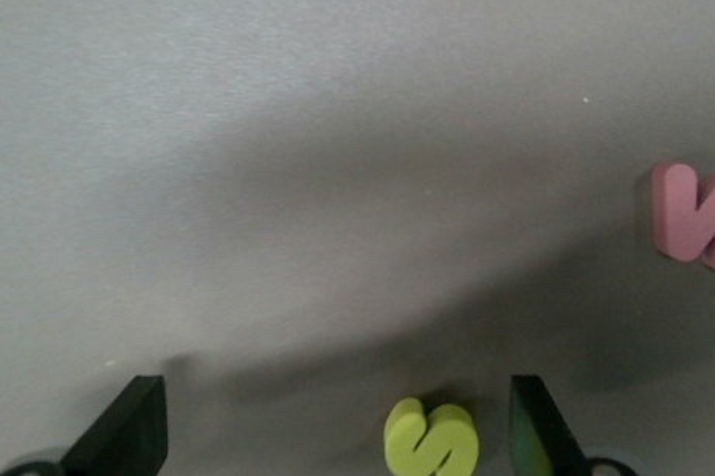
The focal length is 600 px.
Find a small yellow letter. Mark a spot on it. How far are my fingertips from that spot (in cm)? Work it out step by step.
Where the fingertips would meet: at (339, 389), depth ≈ 16.4 cm
Small yellow letter: at (439, 442), depth ≈ 15.8 cm
Ahead = object depth − fingertip depth = 15.8 − 16.4 = -0.6 cm
Right of the fingertips ≈ 2.7 cm
Down from the fingertips ≈ 1.2 cm
Total distance = √(ahead² + right² + down²) = √((-0.6)² + 2.7² + 1.2²) = 3.0 cm
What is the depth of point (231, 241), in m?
0.158
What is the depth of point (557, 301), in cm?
16.3
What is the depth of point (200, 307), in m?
0.159
